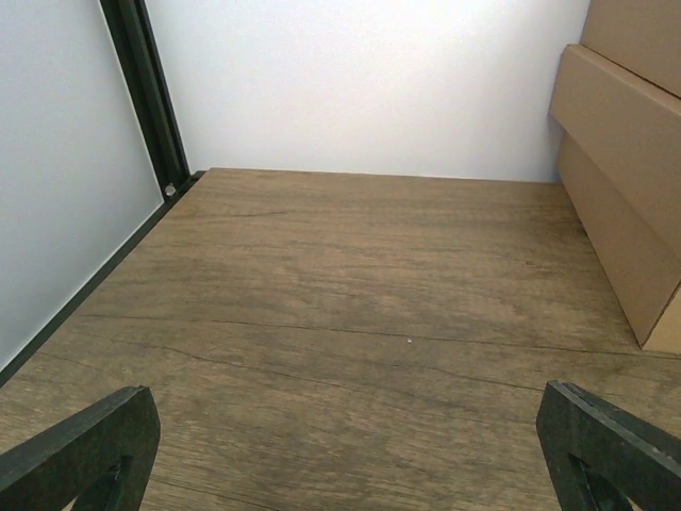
Question: Determine the additional camera distance of pixel (478, 199) over pixel (529, 477). Tell me briefly.
Answer: Looks like 21.0 cm.

Question: Can you tell me whether pixel (554, 47) or pixel (161, 137) is closer to the camera? Tell me briefly.
Answer: pixel (554, 47)

Question: Out of pixel (192, 136) and pixel (549, 198), which is closer in? Answer in a sentence.
Answer: Pixel (549, 198) is nearer the lens.

